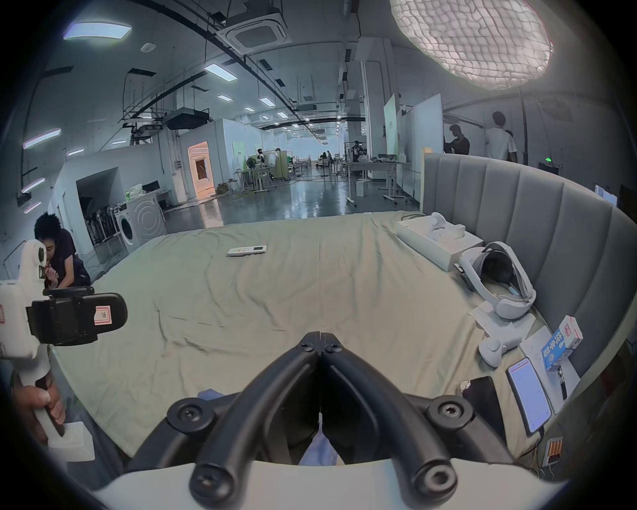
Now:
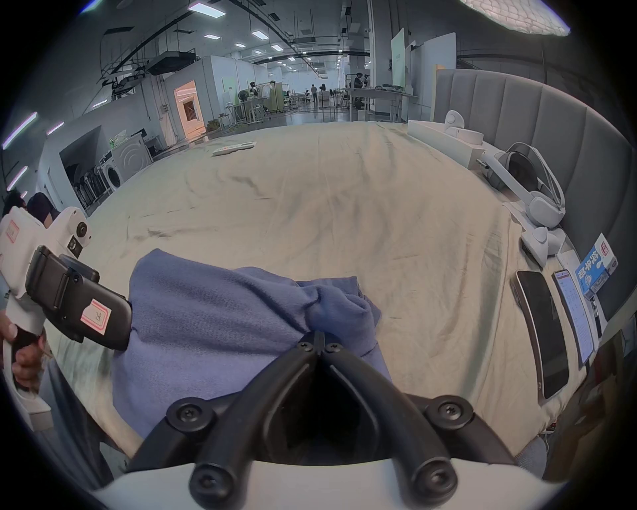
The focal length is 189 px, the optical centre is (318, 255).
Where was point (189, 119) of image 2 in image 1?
[200, 177]
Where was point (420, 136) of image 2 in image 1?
[407, 238]
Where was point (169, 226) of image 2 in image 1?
[204, 340]
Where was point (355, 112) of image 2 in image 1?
[354, 183]
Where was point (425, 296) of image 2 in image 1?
hidden
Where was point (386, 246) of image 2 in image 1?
hidden
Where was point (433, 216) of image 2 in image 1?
[401, 344]
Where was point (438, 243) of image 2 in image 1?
[399, 369]
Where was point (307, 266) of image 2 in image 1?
hidden
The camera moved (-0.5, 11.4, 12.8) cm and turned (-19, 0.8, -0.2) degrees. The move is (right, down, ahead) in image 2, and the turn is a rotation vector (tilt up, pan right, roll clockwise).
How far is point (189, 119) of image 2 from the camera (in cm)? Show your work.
Same point in image 1: (200, 177)
Lens distortion: too large to triangulate
Depth by eye ~ 467.4 cm
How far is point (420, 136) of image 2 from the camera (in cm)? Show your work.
Same point in image 1: (407, 238)
Lens distortion: too large to triangulate
Depth by eye ~ 47.3 cm
